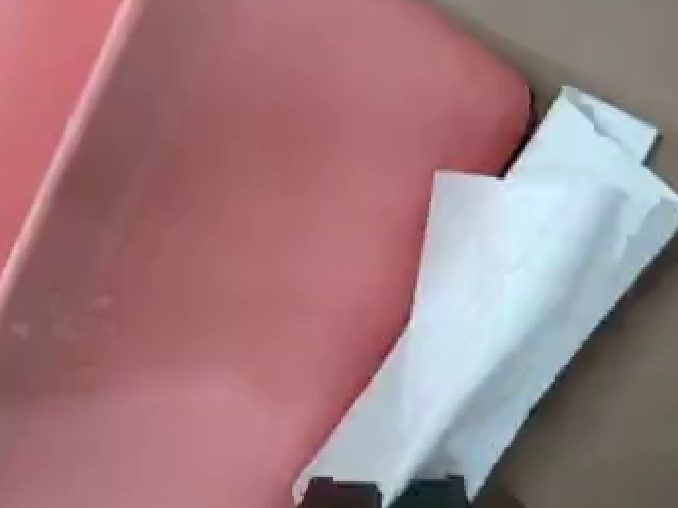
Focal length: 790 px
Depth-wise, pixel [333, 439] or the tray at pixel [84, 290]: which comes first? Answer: tray at pixel [84, 290]
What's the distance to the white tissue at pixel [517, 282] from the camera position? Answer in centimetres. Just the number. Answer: 17.0
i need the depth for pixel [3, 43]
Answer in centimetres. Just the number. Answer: 35.3
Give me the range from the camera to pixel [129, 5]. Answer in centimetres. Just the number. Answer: 13.7
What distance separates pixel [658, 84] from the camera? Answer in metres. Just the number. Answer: 0.171
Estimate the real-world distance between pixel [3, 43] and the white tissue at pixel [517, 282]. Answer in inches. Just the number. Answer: 10.7
